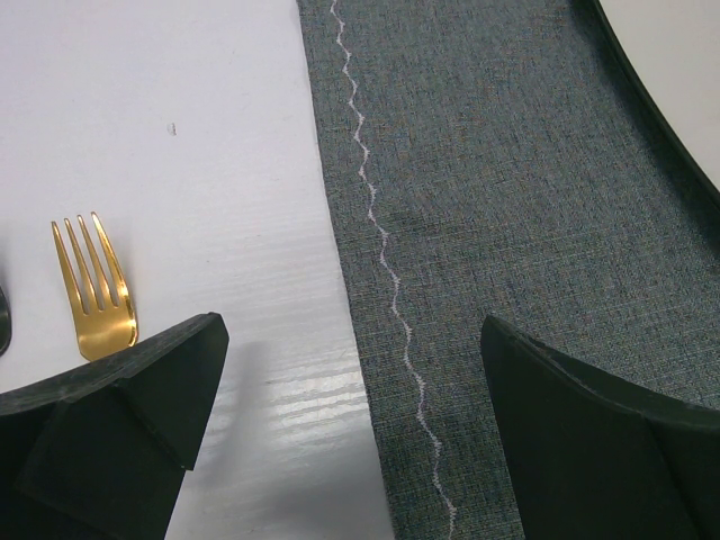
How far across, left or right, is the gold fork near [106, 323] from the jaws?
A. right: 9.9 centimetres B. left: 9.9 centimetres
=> B
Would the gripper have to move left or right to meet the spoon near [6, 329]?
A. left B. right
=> A
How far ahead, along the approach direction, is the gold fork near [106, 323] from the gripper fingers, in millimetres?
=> 12 millimetres
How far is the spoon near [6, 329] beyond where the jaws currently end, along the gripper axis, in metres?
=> 0.010 metres
